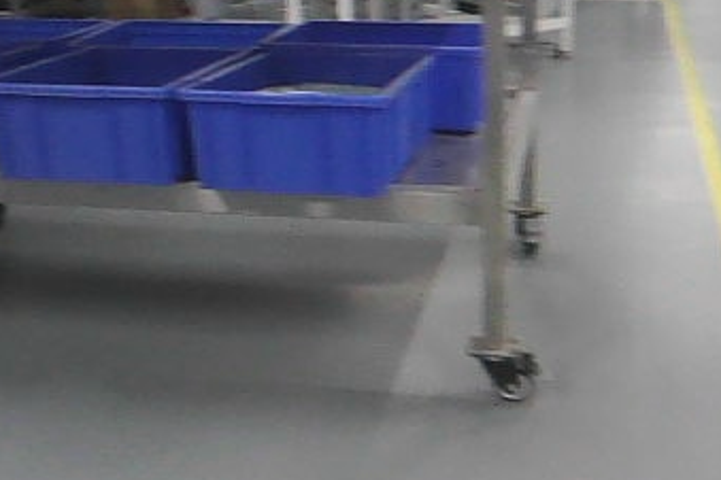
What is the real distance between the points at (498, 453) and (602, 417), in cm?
21.5
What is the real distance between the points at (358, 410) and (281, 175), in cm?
44.6
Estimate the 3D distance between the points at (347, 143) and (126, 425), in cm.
64.5
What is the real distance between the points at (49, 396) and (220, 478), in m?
0.462
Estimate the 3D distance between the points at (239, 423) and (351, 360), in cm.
29.5
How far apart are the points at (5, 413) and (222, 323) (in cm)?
49.5
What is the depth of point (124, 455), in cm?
176.6
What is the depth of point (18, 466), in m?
1.755
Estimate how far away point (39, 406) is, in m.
1.948
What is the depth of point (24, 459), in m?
1.767
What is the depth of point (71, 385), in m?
1.999
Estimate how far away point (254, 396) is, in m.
1.953
